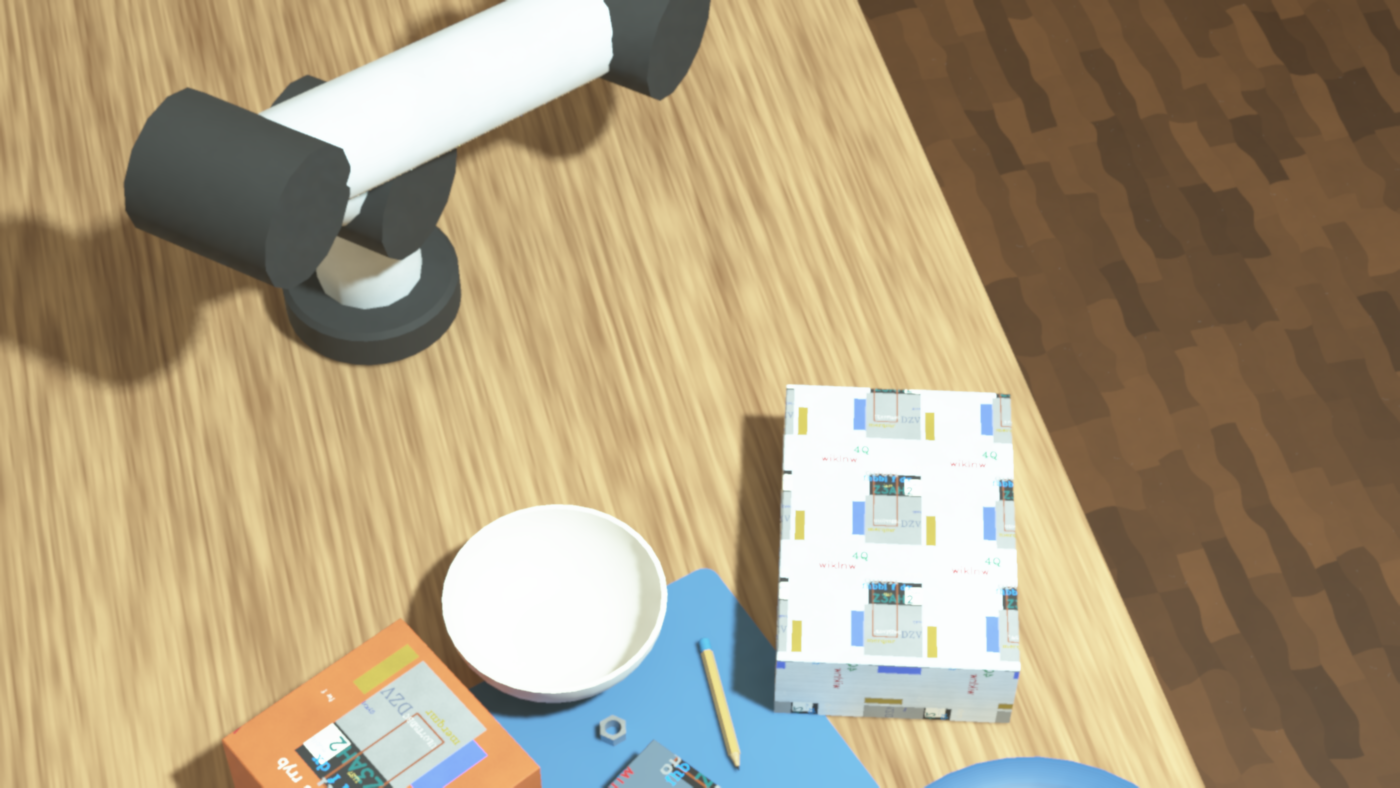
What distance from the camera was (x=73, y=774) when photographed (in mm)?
1589

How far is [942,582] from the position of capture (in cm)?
160.2

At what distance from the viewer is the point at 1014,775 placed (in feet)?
5.160

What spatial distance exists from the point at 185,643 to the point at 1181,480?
4.281 ft

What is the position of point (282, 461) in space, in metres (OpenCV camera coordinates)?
(-0.288, 0.047, 1.740)

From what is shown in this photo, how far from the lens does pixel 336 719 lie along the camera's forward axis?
1531 mm

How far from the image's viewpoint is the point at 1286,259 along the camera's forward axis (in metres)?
2.834

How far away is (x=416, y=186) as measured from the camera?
5.557ft

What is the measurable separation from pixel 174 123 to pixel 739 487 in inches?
17.91

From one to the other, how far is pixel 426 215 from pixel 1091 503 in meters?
1.104

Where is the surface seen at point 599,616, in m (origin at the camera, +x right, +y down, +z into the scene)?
(-0.066, 0.146, 1.657)

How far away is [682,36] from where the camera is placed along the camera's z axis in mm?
1764

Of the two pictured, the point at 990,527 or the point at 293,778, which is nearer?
the point at 293,778

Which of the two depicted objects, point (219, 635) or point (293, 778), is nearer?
point (293, 778)

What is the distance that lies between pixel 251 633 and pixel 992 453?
1.642 ft

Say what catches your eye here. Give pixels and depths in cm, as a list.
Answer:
- box (897, 555): 161.5 cm
- pencil (720, 701): 161.5 cm

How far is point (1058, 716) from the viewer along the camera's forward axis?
161.9 centimetres

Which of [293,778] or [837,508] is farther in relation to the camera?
[837,508]
